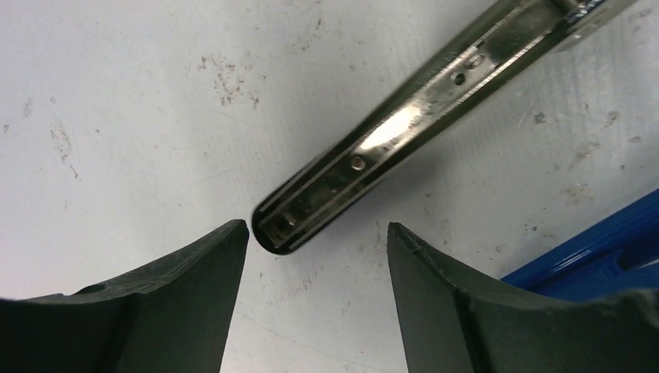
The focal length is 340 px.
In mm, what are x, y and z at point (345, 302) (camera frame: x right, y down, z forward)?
(10, 61, 184)

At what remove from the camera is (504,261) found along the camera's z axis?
14.7cm

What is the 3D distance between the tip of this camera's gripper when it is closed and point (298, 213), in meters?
0.01

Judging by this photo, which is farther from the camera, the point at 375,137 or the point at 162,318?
the point at 375,137

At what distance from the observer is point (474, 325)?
61mm

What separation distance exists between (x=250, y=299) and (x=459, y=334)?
0.536 feet

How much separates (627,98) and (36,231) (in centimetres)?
37.5

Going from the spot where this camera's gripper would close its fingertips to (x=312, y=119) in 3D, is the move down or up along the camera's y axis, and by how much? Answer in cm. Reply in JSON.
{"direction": "up", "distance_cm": 5.0}

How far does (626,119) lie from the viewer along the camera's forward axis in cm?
11.8

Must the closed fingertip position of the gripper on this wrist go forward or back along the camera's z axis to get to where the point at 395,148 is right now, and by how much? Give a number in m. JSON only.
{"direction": "back", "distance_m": 0.021}

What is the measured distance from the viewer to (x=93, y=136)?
0.21 m

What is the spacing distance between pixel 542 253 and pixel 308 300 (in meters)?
0.12

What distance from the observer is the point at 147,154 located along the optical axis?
0.657ft

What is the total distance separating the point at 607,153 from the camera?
0.402ft

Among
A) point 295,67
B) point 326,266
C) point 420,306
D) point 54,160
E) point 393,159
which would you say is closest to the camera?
point 420,306

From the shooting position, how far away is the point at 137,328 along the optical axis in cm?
6.6

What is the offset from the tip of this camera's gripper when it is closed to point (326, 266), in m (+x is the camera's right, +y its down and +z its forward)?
(0.005, 0.024, 0.031)

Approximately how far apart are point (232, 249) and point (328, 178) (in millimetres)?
47

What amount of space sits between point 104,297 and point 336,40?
4.93 inches

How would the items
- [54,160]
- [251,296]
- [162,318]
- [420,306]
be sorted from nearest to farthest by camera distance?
[162,318]
[420,306]
[251,296]
[54,160]

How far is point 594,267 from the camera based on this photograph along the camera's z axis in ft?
0.41

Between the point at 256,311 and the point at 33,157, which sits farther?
the point at 33,157

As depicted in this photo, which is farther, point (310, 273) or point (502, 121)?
point (310, 273)

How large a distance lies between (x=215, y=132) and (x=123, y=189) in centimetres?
8.7

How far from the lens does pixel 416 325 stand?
3.94 inches

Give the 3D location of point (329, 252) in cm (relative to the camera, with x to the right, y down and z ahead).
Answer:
(0.1, 3.2, 17.7)

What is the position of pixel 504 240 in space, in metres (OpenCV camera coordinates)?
(0.077, 0.022, 0.145)
